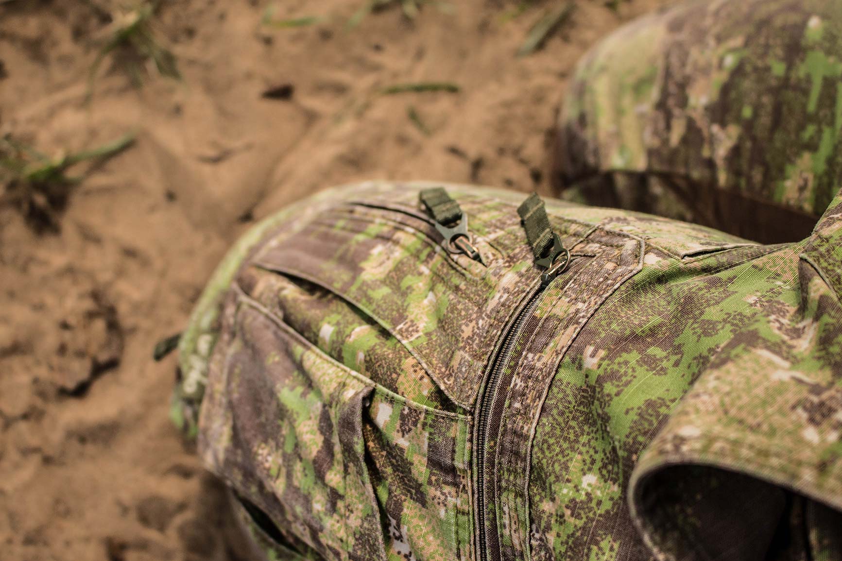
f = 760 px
Prompt: What's the span of the zipper slider located at x=543, y=239 along its longest direction?
A. 6 cm B. 4 cm C. 2 cm D. 11 cm
Response: B

Prompt: From this vantage point, how far off is the zipper slider located at x=543, y=239?
A. 35 cm B. 110 cm C. 62 cm
Response: A

Prompt: How far is the pocket flap located at x=411, y=289 from where the picture was taken?
A. 19 cm B. 37 cm C. 139 cm D. 72 cm
Response: B

Prompt: Would you say the zipper slider located at x=543, y=239 is wider than 3 cm?
A. No B. Yes
Response: A

